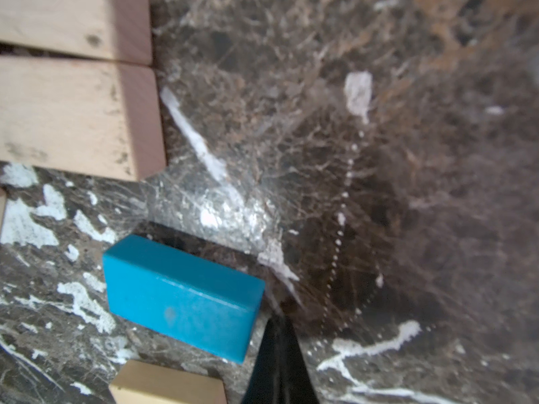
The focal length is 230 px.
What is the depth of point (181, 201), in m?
0.085
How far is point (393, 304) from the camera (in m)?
0.082
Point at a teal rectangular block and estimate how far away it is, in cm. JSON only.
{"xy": [170, 291], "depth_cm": 8.1}
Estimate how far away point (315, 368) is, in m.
0.103
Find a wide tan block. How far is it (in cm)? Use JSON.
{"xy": [143, 383], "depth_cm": 12.1}
